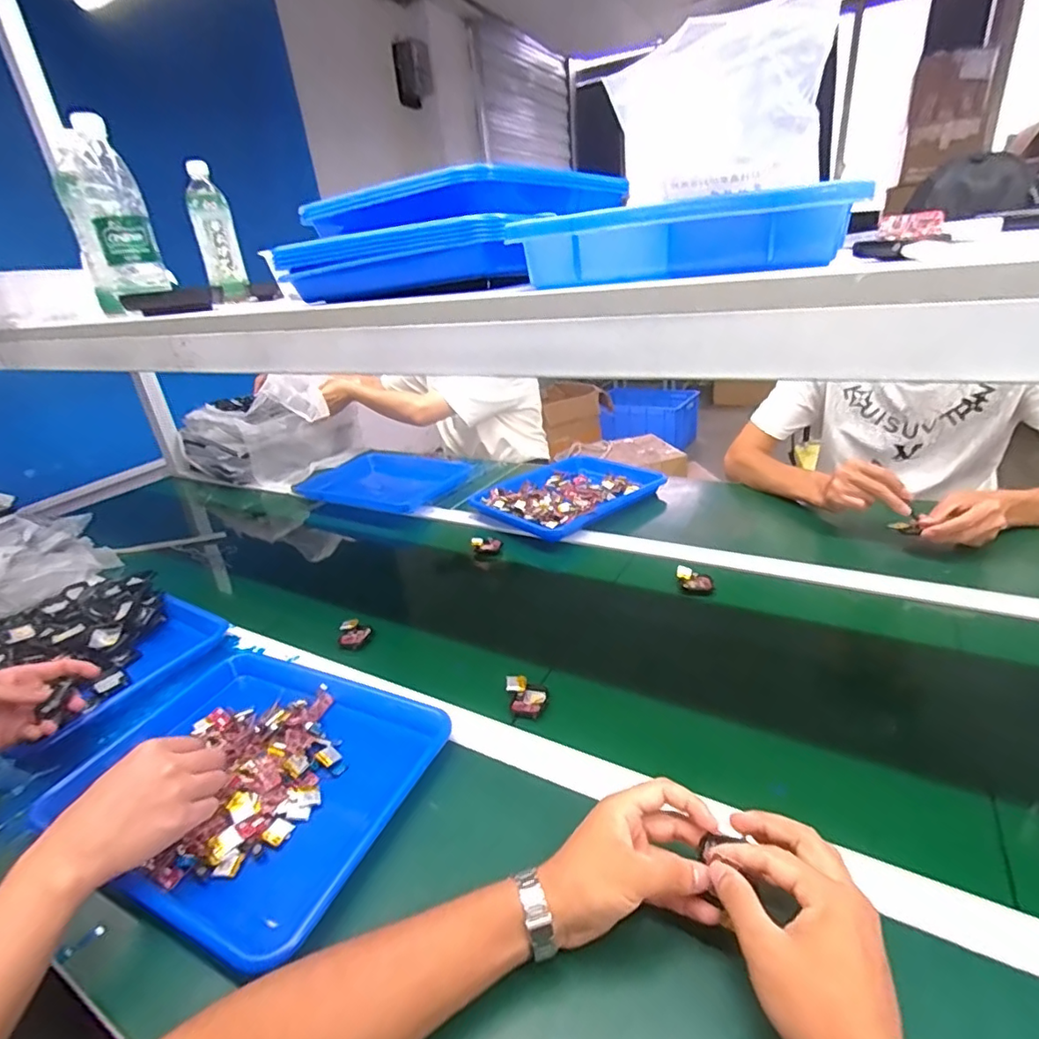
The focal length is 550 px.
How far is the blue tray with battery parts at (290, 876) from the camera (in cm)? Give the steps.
Opposite edges: (399, 696), (211, 958)
Physical span ≈ 32.1 cm
Span in pixels = √((399 - 211)² + (958 - 696)²) = 322 px
Distance from the camera = focal length × physical span / span in pixels = 550 × 32.1 / 322 = 54.8 cm
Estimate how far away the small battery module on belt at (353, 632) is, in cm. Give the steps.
Opposite edges: (338, 634), (372, 634)
Physical span ≈ 4.6 cm
Span in pixels = 372 - 338 = 34 px
Distance from the camera = focal length × physical span / span in pixels = 550 × 4.6 / 34 = 74.4 cm
